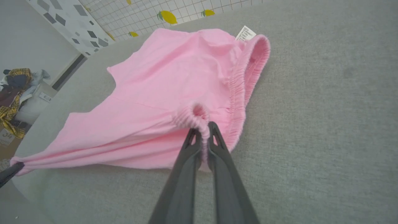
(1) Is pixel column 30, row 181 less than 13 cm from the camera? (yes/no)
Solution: No
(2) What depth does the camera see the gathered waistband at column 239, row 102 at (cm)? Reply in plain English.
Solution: From the viewpoint of this photo, the gathered waistband at column 239, row 102 is 15.1 cm away.
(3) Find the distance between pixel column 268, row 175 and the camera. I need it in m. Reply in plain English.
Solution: Pixel column 268, row 175 sits 0.136 m from the camera.
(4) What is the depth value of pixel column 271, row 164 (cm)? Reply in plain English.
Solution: In this image, the depth of pixel column 271, row 164 is roughly 13.9 cm.
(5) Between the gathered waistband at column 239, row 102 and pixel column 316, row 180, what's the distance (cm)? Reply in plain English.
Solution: The direct distance between the gathered waistband at column 239, row 102 and pixel column 316, row 180 works out to 8.9 cm.
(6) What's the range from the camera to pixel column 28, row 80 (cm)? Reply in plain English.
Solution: In camera coordinates, pixel column 28, row 80 has a depth of 107.6 cm.
